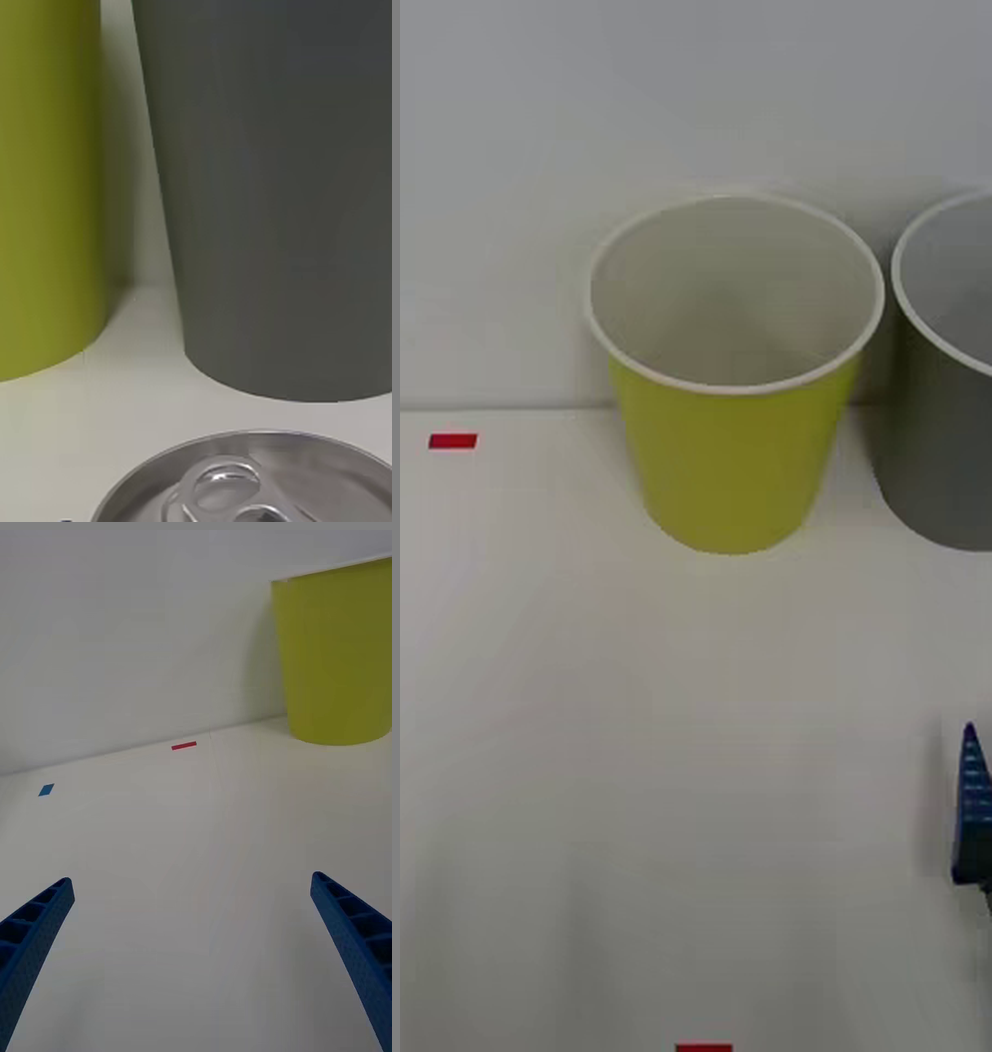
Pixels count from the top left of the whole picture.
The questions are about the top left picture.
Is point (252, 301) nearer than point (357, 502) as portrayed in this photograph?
No

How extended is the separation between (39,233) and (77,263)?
3.7cm

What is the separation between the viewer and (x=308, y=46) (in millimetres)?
254

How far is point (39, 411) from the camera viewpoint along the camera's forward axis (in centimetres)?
32.3

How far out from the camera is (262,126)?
0.272 meters

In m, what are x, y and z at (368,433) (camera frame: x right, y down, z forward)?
(0.083, 0.083, 0.288)

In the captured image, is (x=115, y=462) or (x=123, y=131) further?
(x=123, y=131)

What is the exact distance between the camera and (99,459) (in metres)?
0.278

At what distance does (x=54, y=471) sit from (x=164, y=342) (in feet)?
0.465

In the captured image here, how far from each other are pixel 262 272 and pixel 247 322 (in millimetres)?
30

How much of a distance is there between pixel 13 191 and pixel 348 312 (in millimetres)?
176

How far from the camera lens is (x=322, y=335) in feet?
1.001

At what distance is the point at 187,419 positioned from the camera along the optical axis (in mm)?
309

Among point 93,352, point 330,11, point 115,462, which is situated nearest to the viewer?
point 330,11

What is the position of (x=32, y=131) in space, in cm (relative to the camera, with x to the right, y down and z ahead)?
(-7.9, -6.2, 32.7)

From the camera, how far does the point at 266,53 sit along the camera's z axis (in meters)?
0.259

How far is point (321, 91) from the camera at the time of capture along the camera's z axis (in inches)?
10.26
